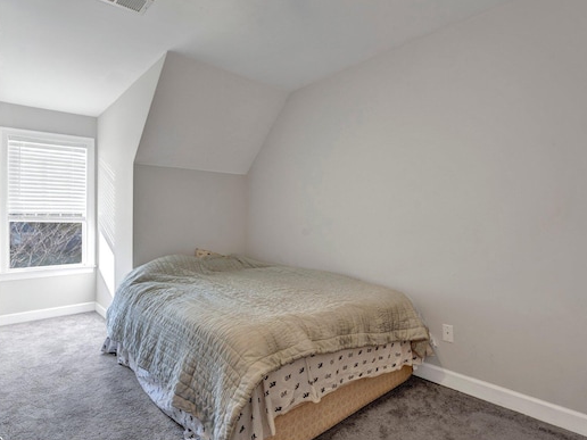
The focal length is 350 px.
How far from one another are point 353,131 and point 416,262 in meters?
1.19

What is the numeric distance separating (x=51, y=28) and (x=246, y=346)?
2.44m

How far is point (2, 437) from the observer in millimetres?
1649

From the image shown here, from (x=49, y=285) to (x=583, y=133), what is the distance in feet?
15.2

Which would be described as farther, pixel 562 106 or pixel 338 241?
pixel 338 241

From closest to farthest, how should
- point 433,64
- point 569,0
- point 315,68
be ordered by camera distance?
point 569,0, point 433,64, point 315,68

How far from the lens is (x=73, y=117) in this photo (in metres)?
3.82

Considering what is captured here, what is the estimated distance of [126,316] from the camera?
2425 millimetres

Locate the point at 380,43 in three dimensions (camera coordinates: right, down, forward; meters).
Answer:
(0.63, -1.29, 2.63)

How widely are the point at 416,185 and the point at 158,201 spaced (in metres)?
2.30

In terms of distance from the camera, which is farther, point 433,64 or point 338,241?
point 338,241

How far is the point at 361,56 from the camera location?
281 cm

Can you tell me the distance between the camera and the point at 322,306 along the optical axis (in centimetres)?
203

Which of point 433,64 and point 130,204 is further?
point 130,204

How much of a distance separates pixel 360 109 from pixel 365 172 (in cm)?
53

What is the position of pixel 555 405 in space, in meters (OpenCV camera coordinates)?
(1.42, 1.01, 2.02)

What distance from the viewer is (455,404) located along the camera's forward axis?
7.17 feet

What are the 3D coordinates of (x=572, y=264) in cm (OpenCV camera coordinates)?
(148, 24, 198)

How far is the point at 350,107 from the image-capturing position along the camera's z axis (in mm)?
3007

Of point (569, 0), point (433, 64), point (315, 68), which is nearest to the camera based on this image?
point (569, 0)

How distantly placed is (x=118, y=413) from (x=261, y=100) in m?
2.81

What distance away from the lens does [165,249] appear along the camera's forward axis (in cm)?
334

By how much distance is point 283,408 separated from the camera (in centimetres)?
155
